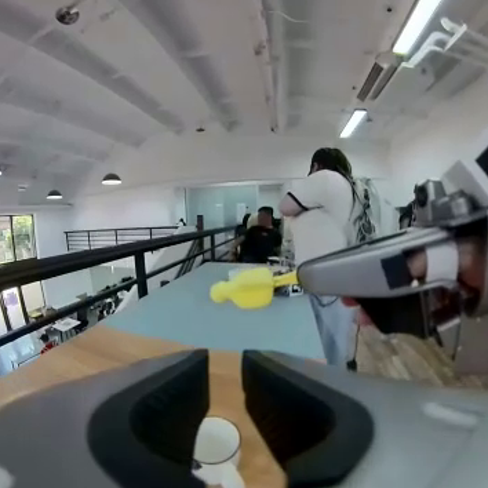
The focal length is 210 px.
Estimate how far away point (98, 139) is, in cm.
502.3
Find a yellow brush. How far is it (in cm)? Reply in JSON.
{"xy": [251, 288], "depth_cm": 17.4}
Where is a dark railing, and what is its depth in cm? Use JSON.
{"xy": [88, 239], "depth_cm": 680.0}
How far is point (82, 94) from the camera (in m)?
3.149
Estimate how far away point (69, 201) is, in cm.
680.3
